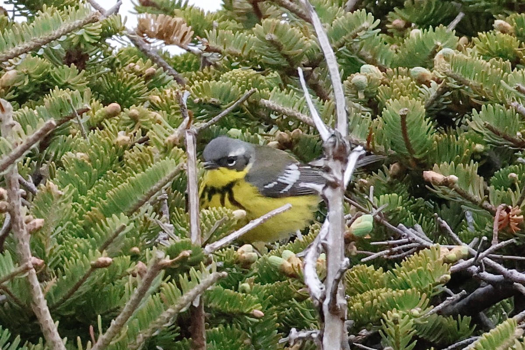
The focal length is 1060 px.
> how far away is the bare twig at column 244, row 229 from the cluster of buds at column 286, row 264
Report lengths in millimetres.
43 mm
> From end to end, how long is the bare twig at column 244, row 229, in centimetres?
6.1 cm
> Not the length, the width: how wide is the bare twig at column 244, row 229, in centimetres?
0.4 cm
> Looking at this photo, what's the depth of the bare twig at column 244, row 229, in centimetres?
65.6 cm
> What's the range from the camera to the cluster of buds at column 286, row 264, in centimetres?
68.1 cm
